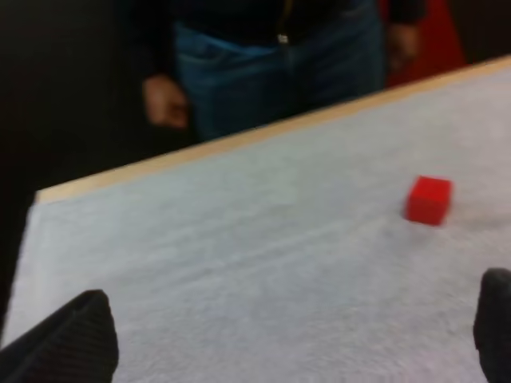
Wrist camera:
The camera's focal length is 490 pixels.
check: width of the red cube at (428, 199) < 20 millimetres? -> No.
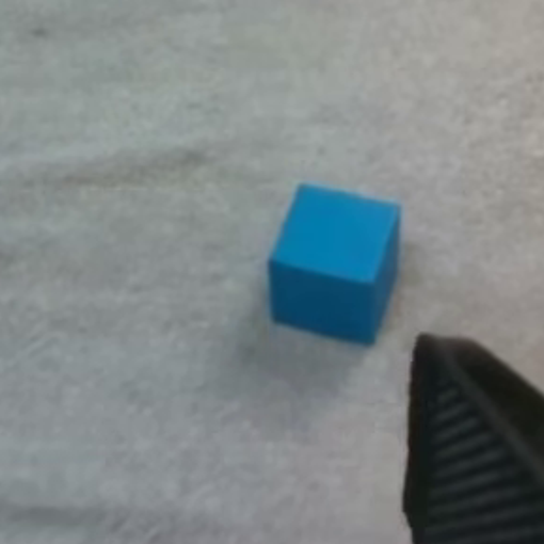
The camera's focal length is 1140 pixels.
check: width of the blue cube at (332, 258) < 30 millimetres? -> No.
